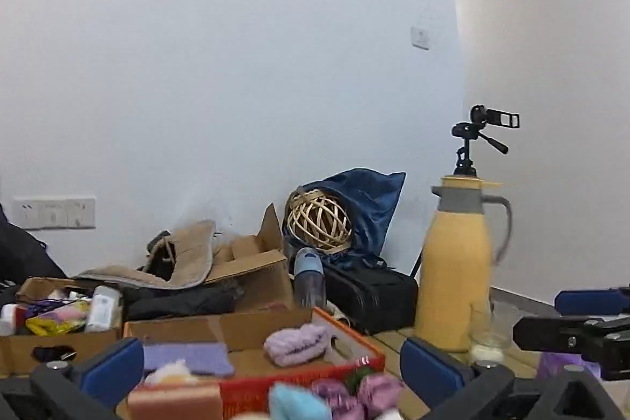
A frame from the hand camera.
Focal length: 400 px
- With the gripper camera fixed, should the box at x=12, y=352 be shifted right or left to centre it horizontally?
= right
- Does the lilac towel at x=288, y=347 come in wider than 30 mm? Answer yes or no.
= Yes.
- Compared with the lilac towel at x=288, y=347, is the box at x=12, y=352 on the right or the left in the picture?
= left
